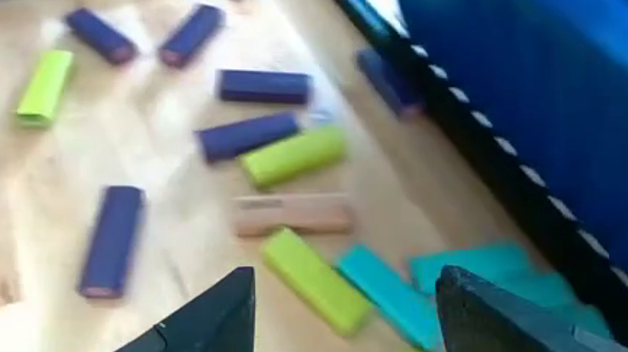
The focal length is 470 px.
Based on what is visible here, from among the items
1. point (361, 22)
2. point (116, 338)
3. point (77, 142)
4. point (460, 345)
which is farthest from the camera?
point (361, 22)

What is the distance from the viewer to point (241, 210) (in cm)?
31.3

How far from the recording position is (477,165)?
35.2cm

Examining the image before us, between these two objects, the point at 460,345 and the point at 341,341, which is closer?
the point at 460,345

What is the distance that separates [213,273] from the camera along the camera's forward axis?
29.2 centimetres

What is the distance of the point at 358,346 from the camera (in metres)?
0.27

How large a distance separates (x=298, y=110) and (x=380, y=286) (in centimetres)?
16.9

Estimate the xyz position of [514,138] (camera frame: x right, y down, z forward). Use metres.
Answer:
(0.137, -0.025, 0.324)

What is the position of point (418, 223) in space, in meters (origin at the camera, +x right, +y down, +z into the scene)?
(0.072, 0.034, 0.324)

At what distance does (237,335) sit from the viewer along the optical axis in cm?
8.2

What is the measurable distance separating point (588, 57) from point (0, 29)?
46.9 centimetres

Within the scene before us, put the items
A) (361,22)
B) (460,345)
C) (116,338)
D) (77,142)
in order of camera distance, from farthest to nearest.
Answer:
1. (361,22)
2. (77,142)
3. (116,338)
4. (460,345)

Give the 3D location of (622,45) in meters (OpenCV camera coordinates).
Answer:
(0.108, -0.045, 0.167)

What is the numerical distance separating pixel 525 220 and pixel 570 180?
0.172ft

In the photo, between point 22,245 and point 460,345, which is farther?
point 22,245

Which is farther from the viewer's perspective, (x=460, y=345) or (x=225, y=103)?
(x=225, y=103)

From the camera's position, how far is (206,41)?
1.411ft

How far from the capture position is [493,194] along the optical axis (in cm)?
34.3

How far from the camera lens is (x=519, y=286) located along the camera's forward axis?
283 millimetres

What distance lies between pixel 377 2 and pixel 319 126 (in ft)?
0.59

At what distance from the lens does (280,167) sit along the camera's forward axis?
334 millimetres

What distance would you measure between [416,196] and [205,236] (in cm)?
15.2

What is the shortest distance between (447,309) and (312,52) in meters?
0.36
